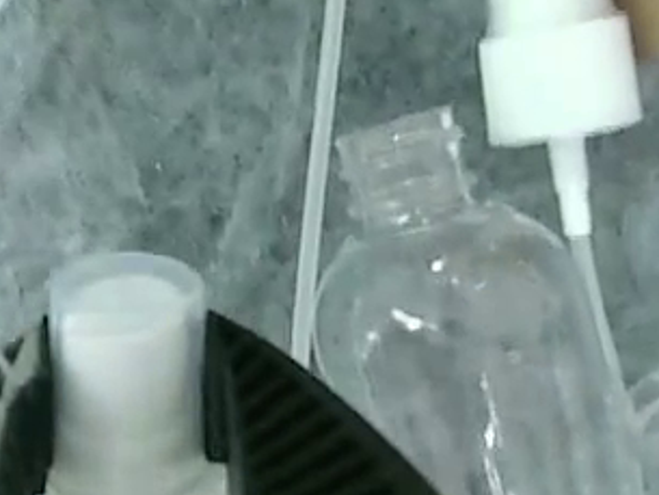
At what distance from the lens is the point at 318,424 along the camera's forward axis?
110 mm

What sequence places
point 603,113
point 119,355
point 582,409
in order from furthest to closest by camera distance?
point 582,409
point 603,113
point 119,355

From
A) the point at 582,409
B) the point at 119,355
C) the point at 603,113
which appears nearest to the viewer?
the point at 119,355

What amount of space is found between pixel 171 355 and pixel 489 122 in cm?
7.5

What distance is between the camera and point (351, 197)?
0.561ft

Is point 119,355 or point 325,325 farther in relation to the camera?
point 325,325

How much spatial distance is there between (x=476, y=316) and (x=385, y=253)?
19mm

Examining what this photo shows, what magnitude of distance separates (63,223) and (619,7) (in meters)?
0.096

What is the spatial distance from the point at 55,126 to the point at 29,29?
0.017 meters

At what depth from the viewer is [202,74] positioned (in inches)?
6.54

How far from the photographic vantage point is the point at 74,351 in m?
0.117

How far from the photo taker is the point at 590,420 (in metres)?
0.179

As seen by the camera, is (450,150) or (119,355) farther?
(450,150)

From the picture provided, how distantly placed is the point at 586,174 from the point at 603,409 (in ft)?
0.141

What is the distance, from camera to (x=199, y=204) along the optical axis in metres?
0.167

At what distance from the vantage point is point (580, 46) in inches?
6.22

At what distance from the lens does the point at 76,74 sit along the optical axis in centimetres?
16.3

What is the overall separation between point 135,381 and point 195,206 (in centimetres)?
5.4

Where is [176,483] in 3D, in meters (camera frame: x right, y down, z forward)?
(-0.020, 0.030, 0.125)

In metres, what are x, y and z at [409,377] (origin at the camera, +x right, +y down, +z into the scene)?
(0.014, 0.023, 0.174)

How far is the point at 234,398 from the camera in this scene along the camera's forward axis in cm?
11.4

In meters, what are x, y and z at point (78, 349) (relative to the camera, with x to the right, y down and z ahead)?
(-0.031, 0.013, 0.117)

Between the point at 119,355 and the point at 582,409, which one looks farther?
the point at 582,409
